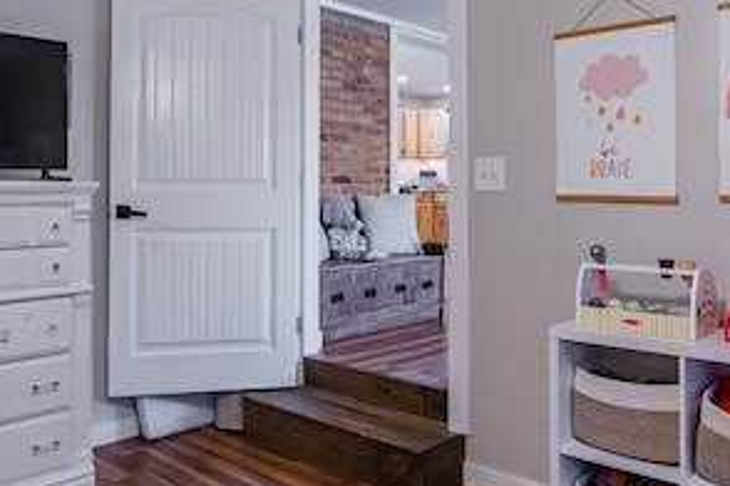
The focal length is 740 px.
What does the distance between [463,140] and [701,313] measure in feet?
3.50

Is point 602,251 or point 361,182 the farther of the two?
point 361,182

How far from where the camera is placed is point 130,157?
124 inches

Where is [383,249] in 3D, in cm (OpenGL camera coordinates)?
(10, -3, -486)

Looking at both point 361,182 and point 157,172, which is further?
point 361,182

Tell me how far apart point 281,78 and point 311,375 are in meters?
1.43

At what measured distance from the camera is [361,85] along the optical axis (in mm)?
5283

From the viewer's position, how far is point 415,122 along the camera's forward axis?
8.54 meters

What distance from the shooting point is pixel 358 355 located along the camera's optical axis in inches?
147

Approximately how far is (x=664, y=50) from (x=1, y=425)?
98.6 inches

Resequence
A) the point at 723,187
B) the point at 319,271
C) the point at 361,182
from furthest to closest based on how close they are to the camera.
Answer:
the point at 361,182 → the point at 319,271 → the point at 723,187

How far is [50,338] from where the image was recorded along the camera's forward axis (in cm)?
258

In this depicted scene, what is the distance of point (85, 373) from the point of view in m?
2.71

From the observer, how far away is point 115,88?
10.2 ft

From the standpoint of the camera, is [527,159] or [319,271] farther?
[319,271]

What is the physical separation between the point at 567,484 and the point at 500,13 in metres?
1.64

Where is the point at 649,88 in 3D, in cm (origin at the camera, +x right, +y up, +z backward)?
(89, 50, -241)

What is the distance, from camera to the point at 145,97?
315 centimetres

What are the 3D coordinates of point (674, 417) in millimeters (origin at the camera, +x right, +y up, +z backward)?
(838, -473, -2156)

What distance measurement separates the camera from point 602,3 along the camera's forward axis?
2.50 meters

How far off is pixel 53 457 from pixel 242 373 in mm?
986

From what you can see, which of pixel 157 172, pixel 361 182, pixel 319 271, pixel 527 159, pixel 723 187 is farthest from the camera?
pixel 361 182

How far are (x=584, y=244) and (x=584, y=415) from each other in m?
0.59
